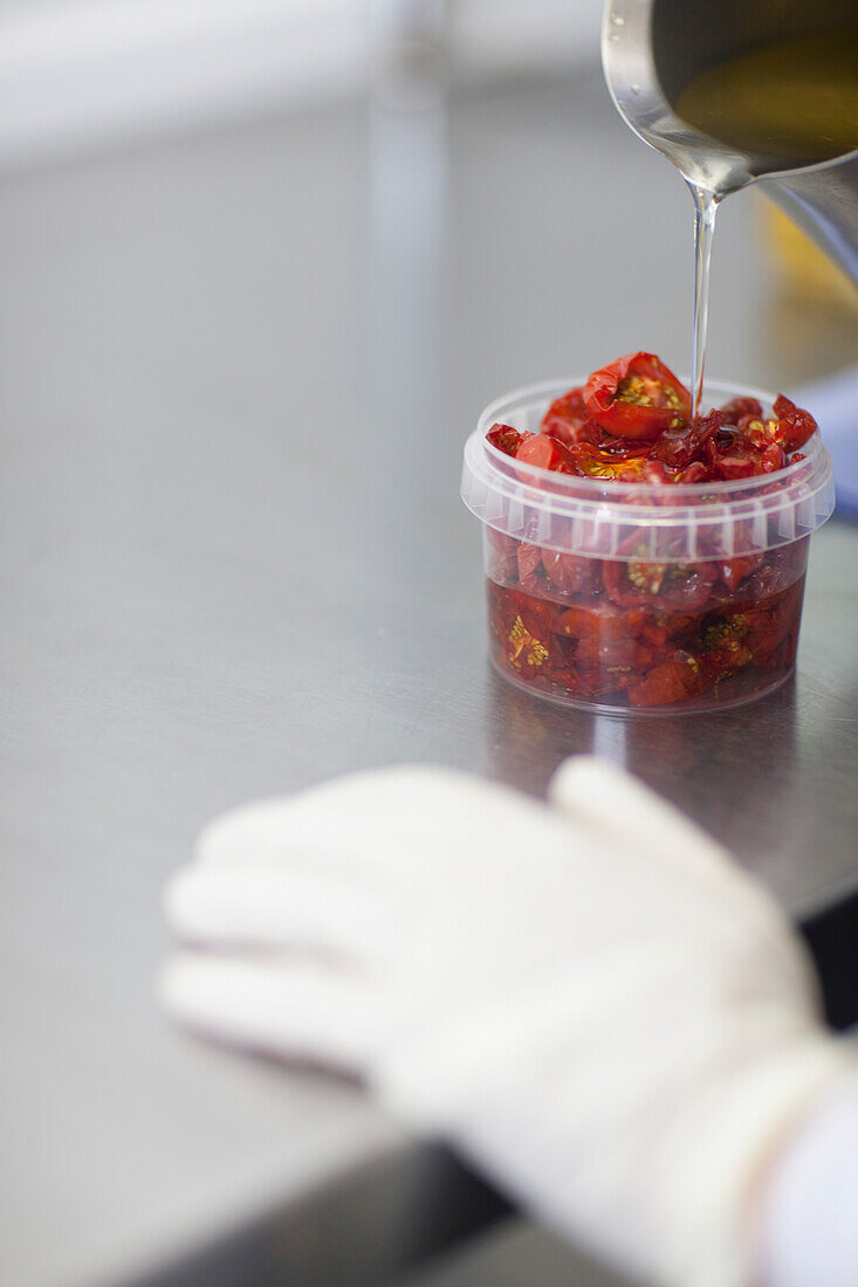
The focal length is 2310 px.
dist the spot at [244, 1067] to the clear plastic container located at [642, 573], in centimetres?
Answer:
It's about 19.2 cm.
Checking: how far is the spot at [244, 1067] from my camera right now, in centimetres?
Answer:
About 54.8 cm.
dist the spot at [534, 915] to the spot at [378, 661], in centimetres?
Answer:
Best guess: 17.1 cm.
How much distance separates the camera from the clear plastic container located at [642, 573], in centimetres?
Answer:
The clear plastic container located at [642, 573] sits about 65.6 cm away.
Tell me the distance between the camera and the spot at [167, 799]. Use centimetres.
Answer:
Close to 63.6 cm.
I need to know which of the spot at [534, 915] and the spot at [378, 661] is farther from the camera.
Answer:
The spot at [378, 661] is more distant.
